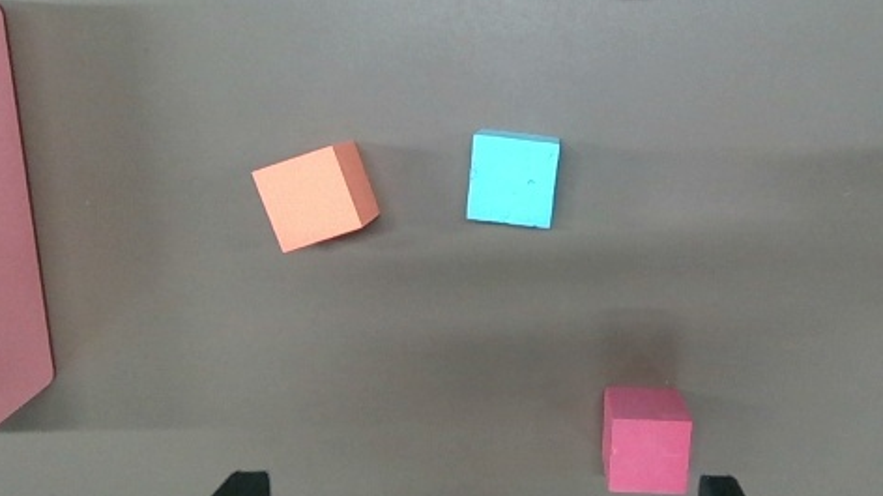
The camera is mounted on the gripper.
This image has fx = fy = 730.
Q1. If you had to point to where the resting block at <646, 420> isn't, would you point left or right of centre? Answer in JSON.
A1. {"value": "left"}

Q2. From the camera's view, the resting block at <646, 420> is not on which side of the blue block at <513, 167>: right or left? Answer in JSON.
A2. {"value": "left"}

